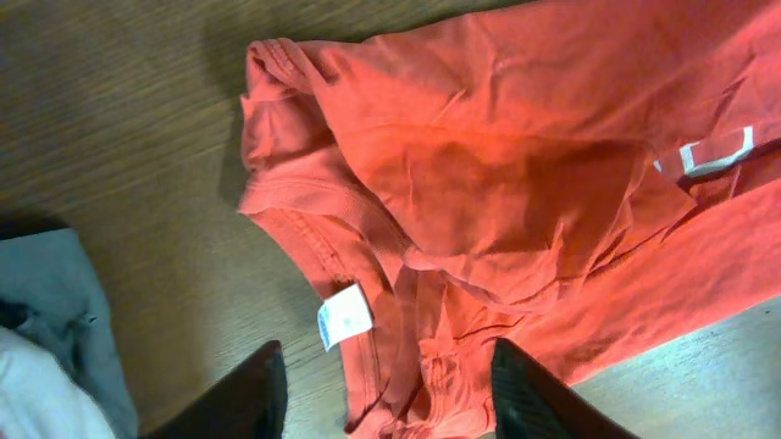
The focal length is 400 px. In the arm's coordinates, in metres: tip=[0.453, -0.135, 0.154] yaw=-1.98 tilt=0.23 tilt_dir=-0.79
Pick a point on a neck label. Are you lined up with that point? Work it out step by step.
Neck label: at (342, 323)
Going straight down, the gripper lands at: (370, 214)
Gap right in the image ~ -0.020 m
Gap up in the image ~ -0.073 m
Image right, in the arm's axes = (cos(yaw), sin(yaw)) = (cos(-1.98), sin(-1.98)) = (-0.398, -0.917)
Image up, in the arm's axes = (-sin(yaw), cos(yaw)) = (0.917, -0.398)
Move = gap right * image right + gap up * image up = -0.020 * (-0.398, -0.917) + (-0.073) * (0.917, -0.398) = (-0.059, 0.047) m
Target = tip + move = (0.453, -0.135) + (-0.059, 0.047) = (0.394, -0.088) m
Distance to move = sqrt((-0.059)**2 + 0.047**2) = 0.075 m
Lined up (within 0.02 m)? 0.075 >= 0.02, so no
